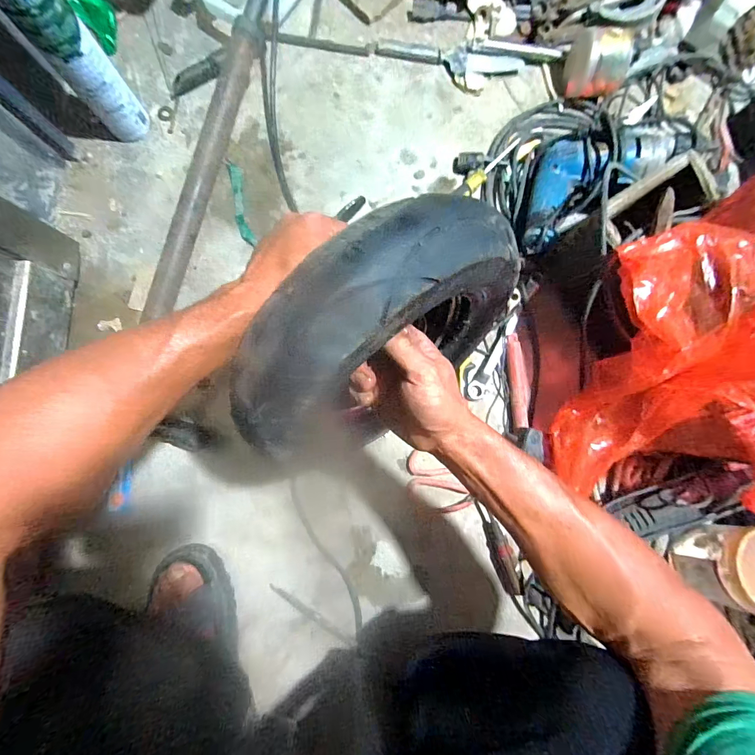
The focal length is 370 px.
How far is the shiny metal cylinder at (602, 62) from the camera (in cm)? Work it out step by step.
Opposite edges: (564, 62), (631, 62)
Actual size ≈ 10.4 cm
Size in pixels = 631 - 564 = 67 px
Depth = focal length × actual size / size in pixels = 370 × 10.4 / 67 = 57.4 cm
